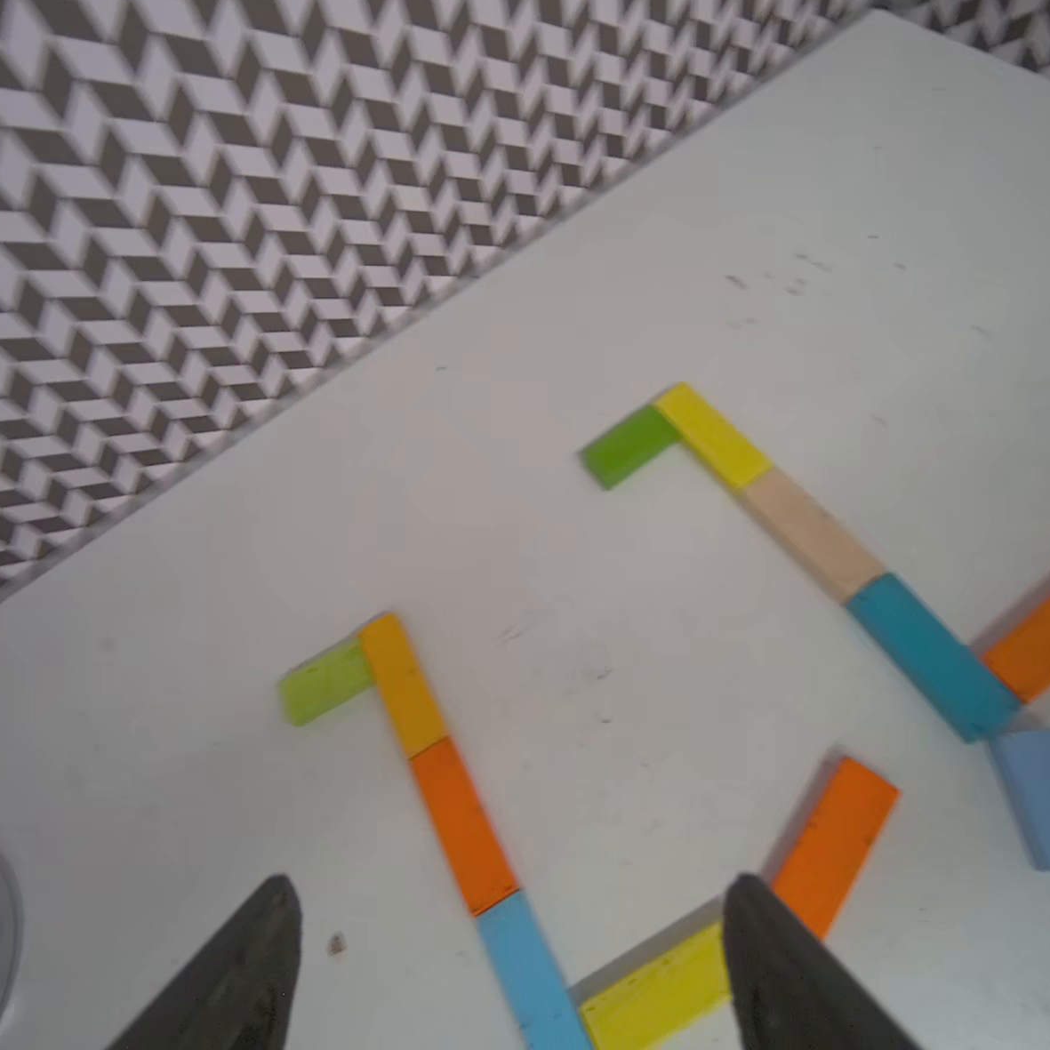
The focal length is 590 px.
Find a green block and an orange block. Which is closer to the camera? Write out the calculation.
Green block: at (638, 440), depth ~ 40.6 cm
Orange block: at (821, 869), depth ~ 29.0 cm
Compare the depths: 29.0 < 40.6
Answer: orange block
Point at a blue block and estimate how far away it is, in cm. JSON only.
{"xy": [952, 677], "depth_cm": 30.9}
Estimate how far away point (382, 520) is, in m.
0.442
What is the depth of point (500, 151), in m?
0.502
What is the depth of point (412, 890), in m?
0.337
